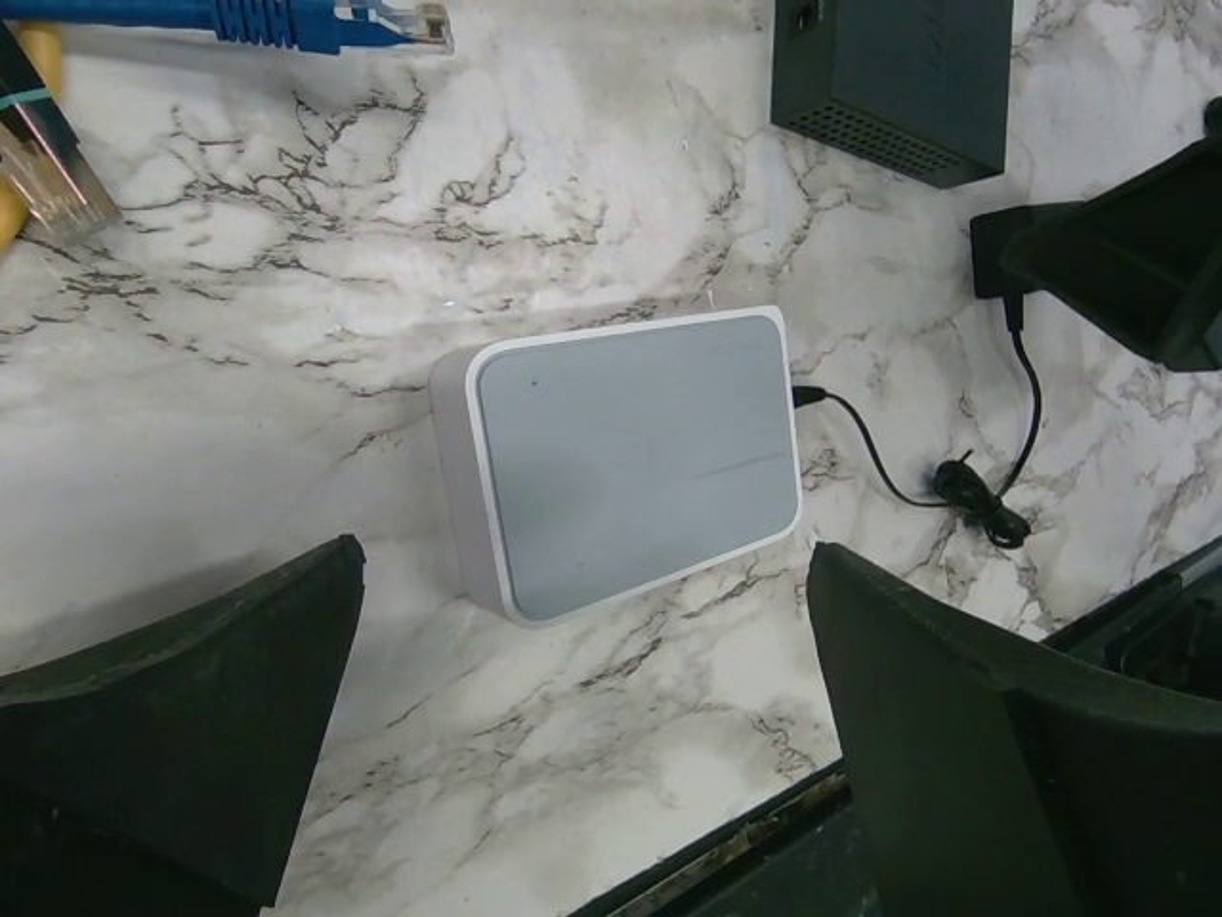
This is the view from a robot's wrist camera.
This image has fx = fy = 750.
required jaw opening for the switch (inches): 2.7
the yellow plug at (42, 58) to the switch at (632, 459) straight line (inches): 5.6
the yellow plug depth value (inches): 5.3
